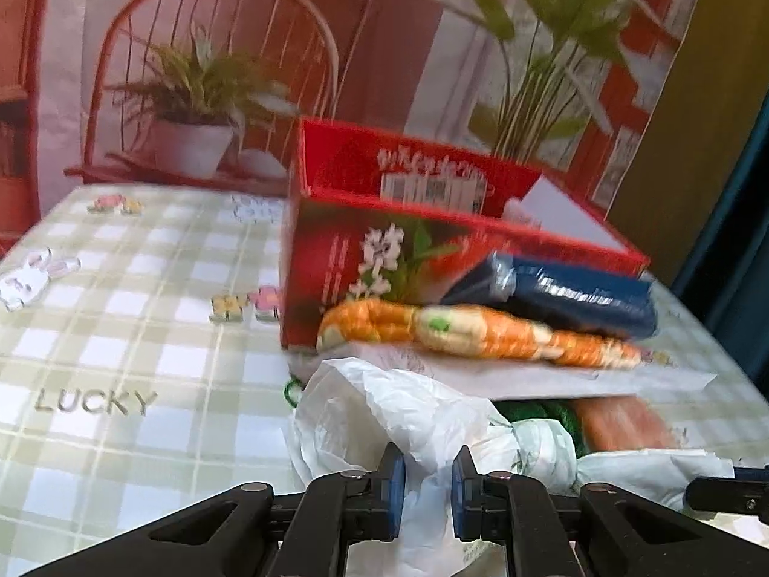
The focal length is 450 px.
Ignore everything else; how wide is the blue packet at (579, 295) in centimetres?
about 4 cm
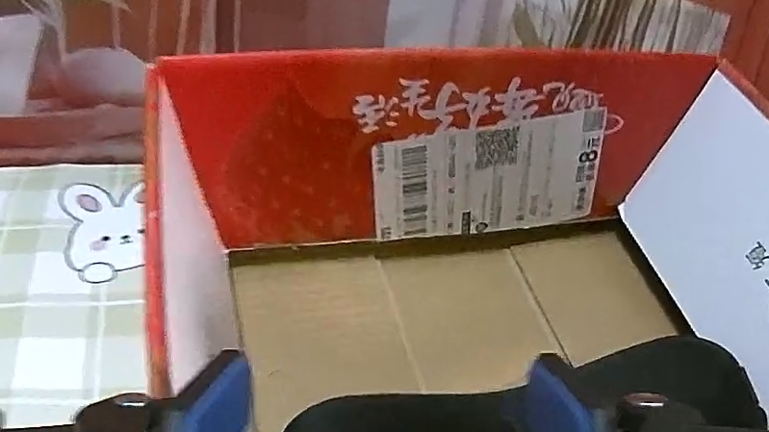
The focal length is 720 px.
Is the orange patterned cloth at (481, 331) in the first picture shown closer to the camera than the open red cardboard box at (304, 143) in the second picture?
yes
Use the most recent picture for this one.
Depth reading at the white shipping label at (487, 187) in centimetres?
about 38 cm
